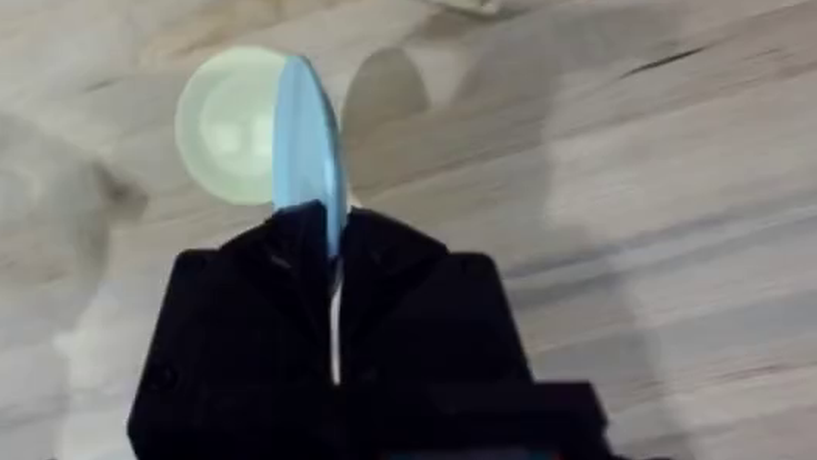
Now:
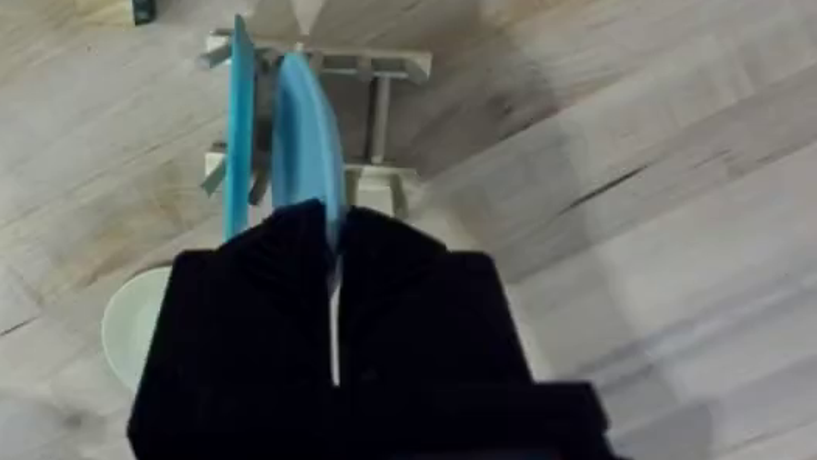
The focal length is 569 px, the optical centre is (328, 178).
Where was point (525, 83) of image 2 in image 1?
out of view
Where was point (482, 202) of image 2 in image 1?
[551, 51]
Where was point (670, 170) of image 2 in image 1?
[727, 56]
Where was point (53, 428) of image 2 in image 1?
[99, 196]
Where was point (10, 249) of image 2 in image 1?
[127, 7]
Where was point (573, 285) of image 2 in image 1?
[619, 152]
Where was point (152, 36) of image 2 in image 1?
out of view
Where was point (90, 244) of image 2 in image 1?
[197, 17]
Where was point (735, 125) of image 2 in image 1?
[793, 25]
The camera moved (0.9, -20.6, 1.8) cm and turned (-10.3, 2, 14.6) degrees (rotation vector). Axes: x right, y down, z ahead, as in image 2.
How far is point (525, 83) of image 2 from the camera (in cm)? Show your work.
Same point in image 1: out of view, so can't triangulate
Depth by eye ≈ 33.2 cm
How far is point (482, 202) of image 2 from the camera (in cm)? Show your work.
Same point in image 1: (551, 51)
Lens distortion: small
Corrected for the turn = (551, 51) rotated by (10.3, -2, -14.6) degrees = (488, -113)
Shift in y = -113 - 202 = -315 px
Pixels from centre = -113 - 178 = -291 px
Depth = (focal length · move down - pixels from centre · move ahead) / shift = (569 · (-20.6) - (-291) · 1.8) / (-315) = (-11721.4 - (-523.8)) / (-315) = -11197.6 / (-315) = 35.5 cm
